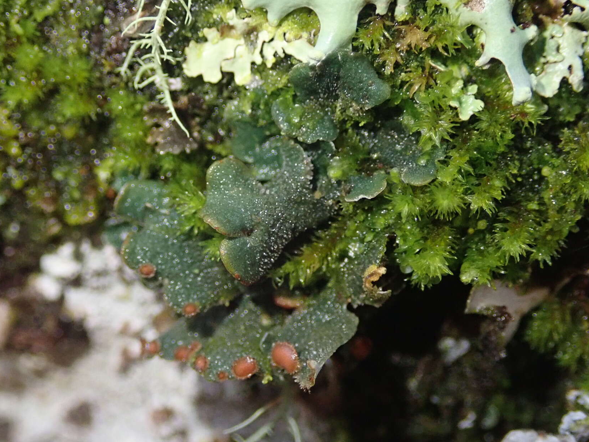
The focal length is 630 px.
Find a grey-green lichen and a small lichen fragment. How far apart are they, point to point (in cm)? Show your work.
Grey-green lichen: at (570, 43), depth ~ 4.3 cm
Small lichen fragment: at (263, 340), depth ~ 4.9 cm
Difference in the image plane ~ 3.0 cm
Depth difference = 4.9 - 4.3 = 0.6 cm
Distance = sqrt(difference in the image plane**2 + depth difference**2) = sqrt(3.0**2 + 0.6**2) = 3.1 cm
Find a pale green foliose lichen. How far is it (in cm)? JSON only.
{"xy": [241, 49], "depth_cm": 4.6}
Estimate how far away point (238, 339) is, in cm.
4.9
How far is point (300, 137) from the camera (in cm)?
4.4
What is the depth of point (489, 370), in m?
0.058
